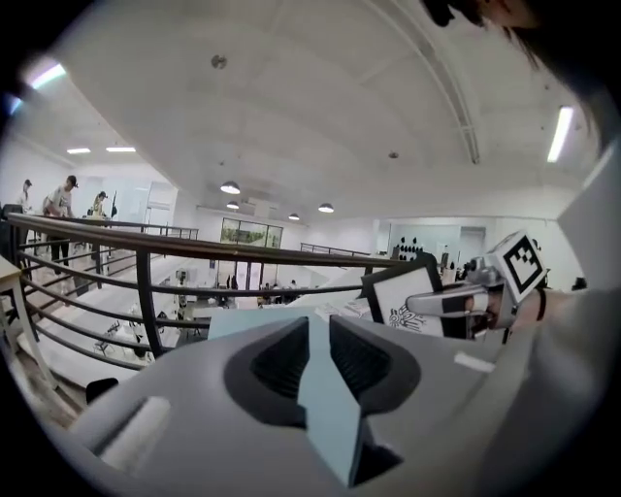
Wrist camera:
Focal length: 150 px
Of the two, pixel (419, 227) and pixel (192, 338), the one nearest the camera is pixel (192, 338).
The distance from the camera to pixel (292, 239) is 652 centimetres.
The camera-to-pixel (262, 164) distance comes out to 373 centimetres.
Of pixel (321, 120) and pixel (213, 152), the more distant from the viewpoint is pixel (213, 152).
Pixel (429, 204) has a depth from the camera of 262 centimetres.
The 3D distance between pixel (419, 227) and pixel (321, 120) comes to 417 centimetres.
